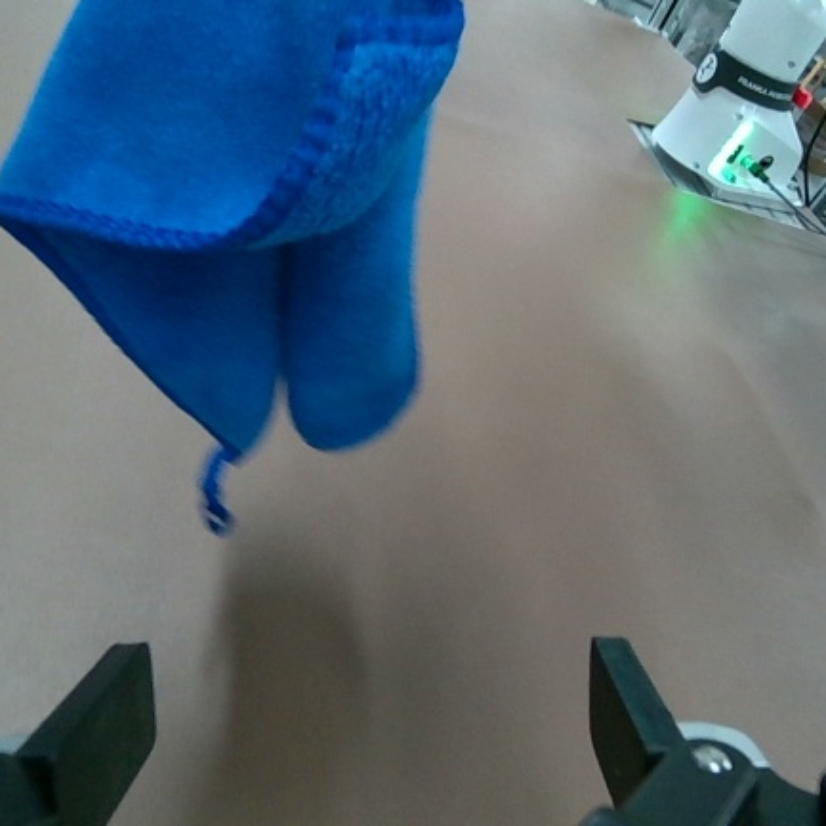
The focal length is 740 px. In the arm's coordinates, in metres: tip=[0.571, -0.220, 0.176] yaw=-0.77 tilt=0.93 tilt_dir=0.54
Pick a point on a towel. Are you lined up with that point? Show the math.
Towel: pixel (210, 172)
Spot straight below the gripper: below the picture
Gap right in the picture ≈ -0.060 m
Gap up in the picture ≈ 0.092 m
Picture right, in the arm's axes = (cos(yaw), sin(yaw)) = (cos(-0.77), sin(-0.77)) = (0.718, -0.696)
Picture up, in the arm's axes = (-sin(yaw), cos(yaw)) = (0.696, 0.718)
Move = gap right × picture right + gap up × picture up = -0.060 × (0.718, -0.696) + 0.092 × (0.696, 0.718) = (0.021, 0.108) m
New position = tip + move = (0.571, -0.220) + (0.021, 0.108) = (0.592, -0.112) m
Distance to move = √(0.021² + 0.108²) = 0.110 m
Lined up (within 0.02 m)? 0.110 ≥ 0.02, so no
